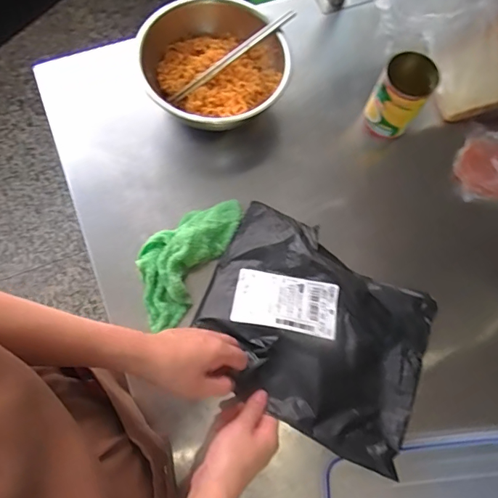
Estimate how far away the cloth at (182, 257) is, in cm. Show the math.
Endpoints: (231, 200), (152, 331)
True size ≈ 20.4 cm
Apparent size = √((231 − 152)² + (331 − 200)²) = 153 px
Focal length ≈ 420 px
Depth = focal length × true size / apparent size = 420 × 20.4 / 153 = 56.0 cm
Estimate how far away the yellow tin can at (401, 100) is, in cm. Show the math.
Endpoints: (425, 55), (371, 133)
True size ≈ 13.9 cm
Apparent size = √((425 − 371)² + (133 − 55)²) = 95 px
Depth = focal length × true size / apparent size = 420 × 13.9 / 95 = 61.5 cm
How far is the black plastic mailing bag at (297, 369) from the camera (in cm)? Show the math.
Endpoints: (212, 275), (416, 393)
True size ≈ 29.6 cm
Apparent size = √((416 − 212)² + (393 − 275)²) = 236 px
Depth = focal length × true size / apparent size = 420 × 29.6 / 236 = 52.7 cm
